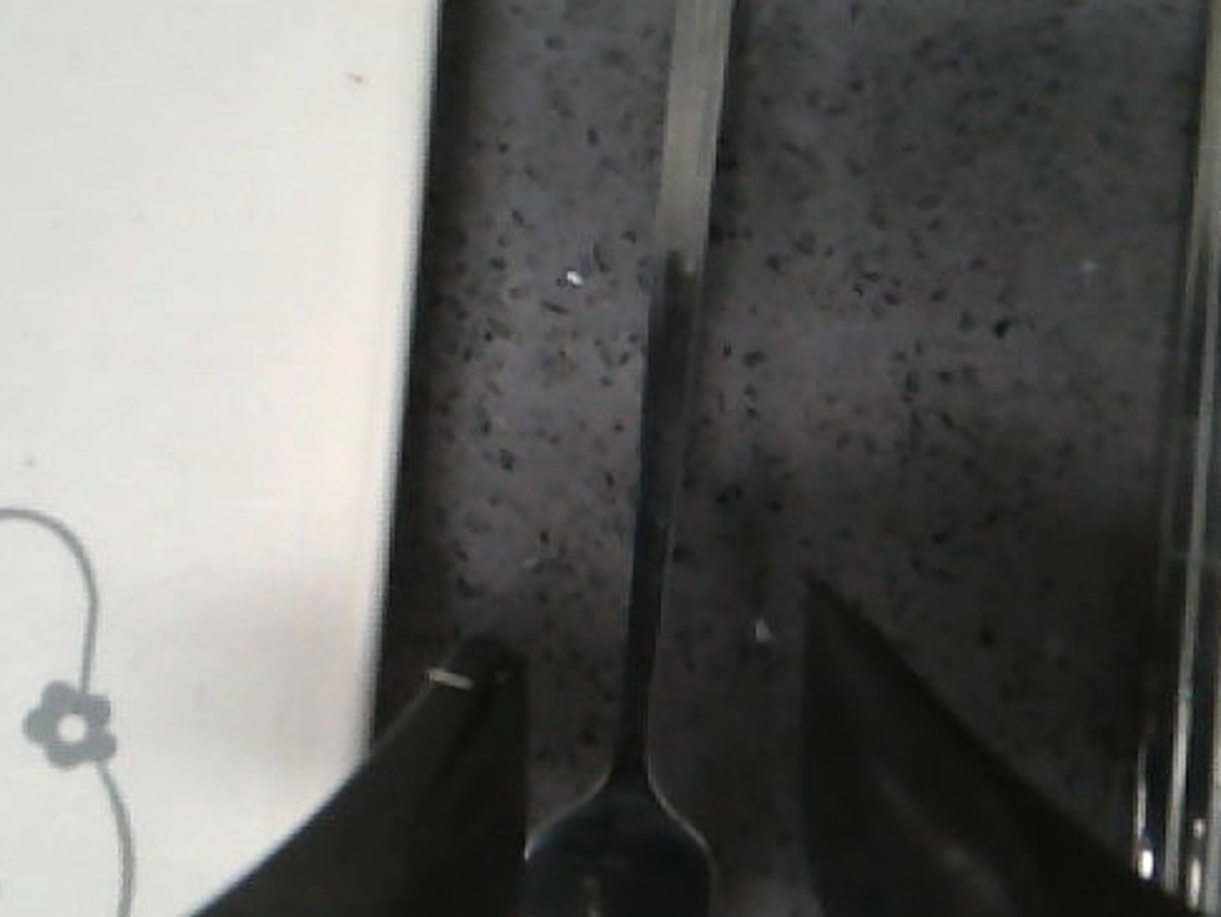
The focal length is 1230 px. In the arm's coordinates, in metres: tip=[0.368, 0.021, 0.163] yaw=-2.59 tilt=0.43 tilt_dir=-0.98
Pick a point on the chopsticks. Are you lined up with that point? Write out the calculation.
Chopsticks: at (1217, 360)
Where the gripper would land: (683, 648)
Gap right in the picture ≈ 0.073 m
Gap up in the picture ≈ 0.037 m
Picture right, in the arm's axes = (cos(yaw), sin(yaw)) = (cos(-2.59), sin(-2.59)) = (-0.852, -0.524)
Picture up, in the arm's axes = (-sin(yaw), cos(yaw)) = (0.524, -0.852)
Move = gap right × picture right + gap up × picture up = 0.073 × (-0.852, -0.524) + 0.037 × (0.524, -0.852) = (-0.043, -0.070) m
Goal = tip + move = (0.368, 0.021) + (-0.043, -0.070) = (0.325, -0.049) m
Length of the move = √((-0.043)² + (-0.070)²) = 0.082 m
Lined up (within 0.02 m)? 0.082 ≥ 0.02, so no
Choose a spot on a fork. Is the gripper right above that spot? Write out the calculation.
Fork: at (667, 438)
Where the gripper would land: (683, 648)
Gap right in the picture ≈ -0.002 m
Gap up in the picture ≈ 0.028 m
Picture right, in the arm's axes = (cos(yaw), sin(yaw)) = (cos(-2.59), sin(-2.59)) = (-0.852, -0.524)
Picture up, in the arm's axes = (-sin(yaw), cos(yaw)) = (0.524, -0.852)
Move = gap right × picture right + gap up × picture up = -0.002 × (-0.852, -0.524) + 0.028 × (0.524, -0.852) = (0.016, -0.023) m
Goal = tip + move = (0.368, 0.021) + (0.016, -0.023) = (0.384, -0.002) m
Length of the move = √(0.016² + (-0.023)²) = 0.028 m
Lined up (within 0.02 m)? 0.028 ≥ 0.02, so no
